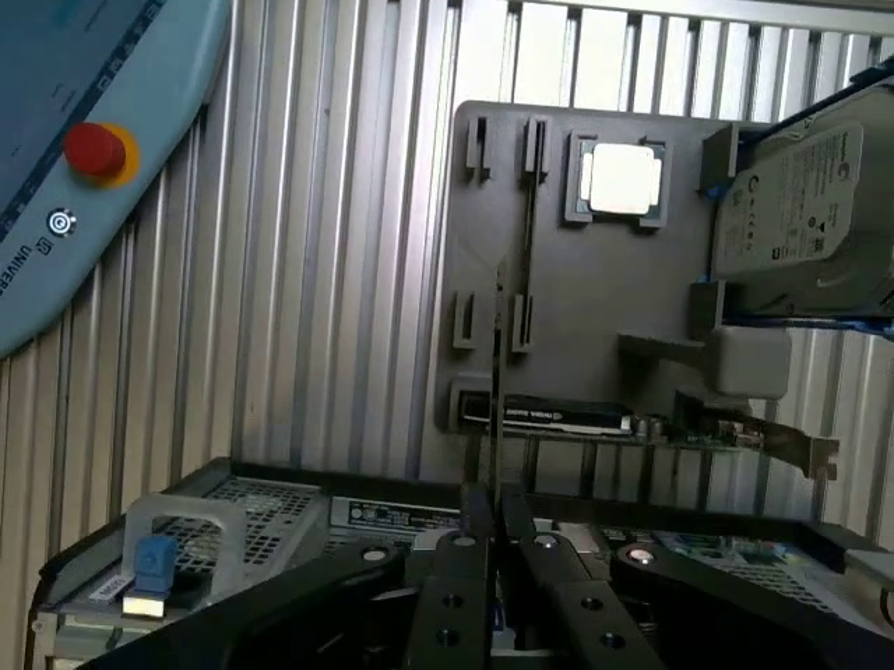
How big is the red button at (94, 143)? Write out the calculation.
True size ≈ 2.9 cm
Endpoints: (94, 123), (94, 176)
Size in the image = 176 - 123 = 53 px
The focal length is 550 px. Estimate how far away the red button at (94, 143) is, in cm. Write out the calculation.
Distance = focal length * true size / size in the image = 550 * 2.9 / 53 = 30.1 cm
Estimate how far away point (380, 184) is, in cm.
36.4
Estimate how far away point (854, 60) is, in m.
0.362
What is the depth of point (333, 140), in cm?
35.9
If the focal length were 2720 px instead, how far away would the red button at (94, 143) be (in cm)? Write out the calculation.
Distance = focal length * true size / size in the image = 2720 * 2.9 / 53 = 148.8 cm
